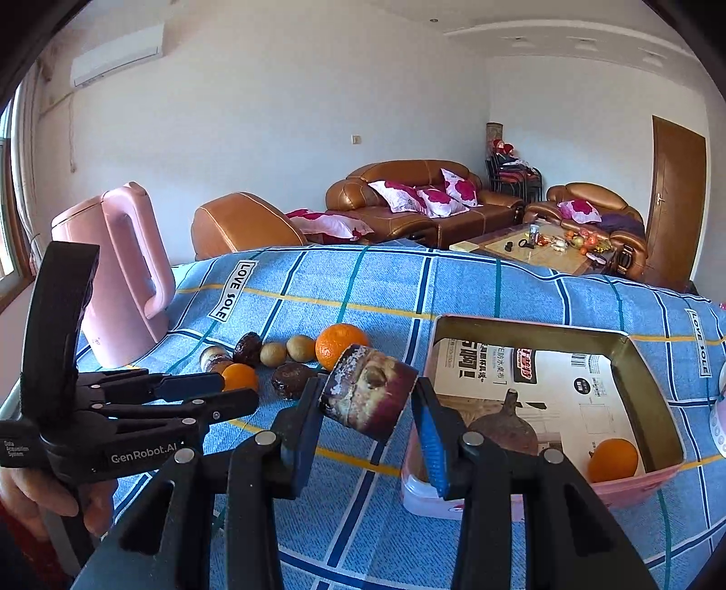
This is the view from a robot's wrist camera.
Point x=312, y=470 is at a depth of 0.164m.
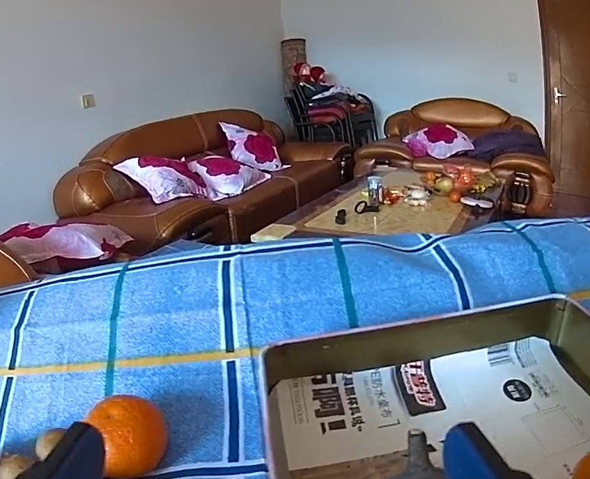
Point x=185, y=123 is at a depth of 2.857m.
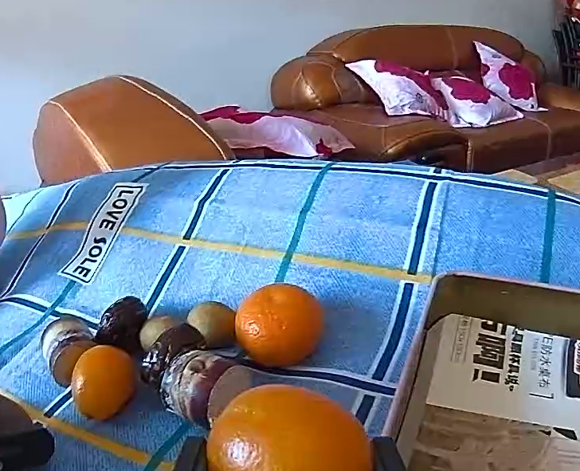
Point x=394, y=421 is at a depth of 0.157m.
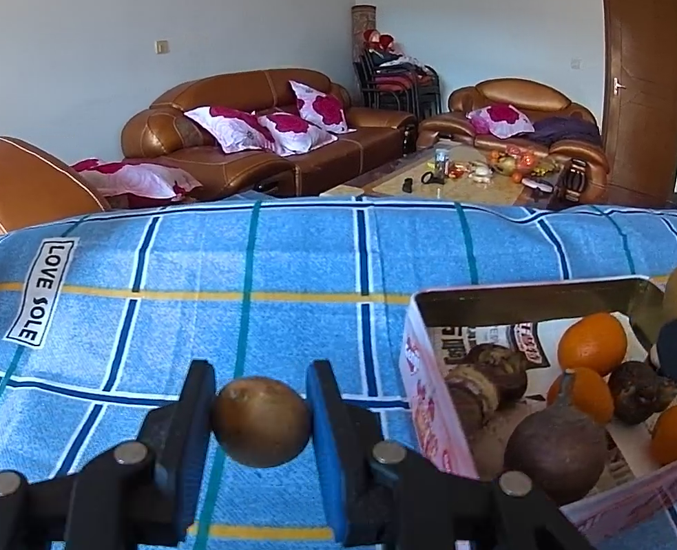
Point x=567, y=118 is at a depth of 2.944m.
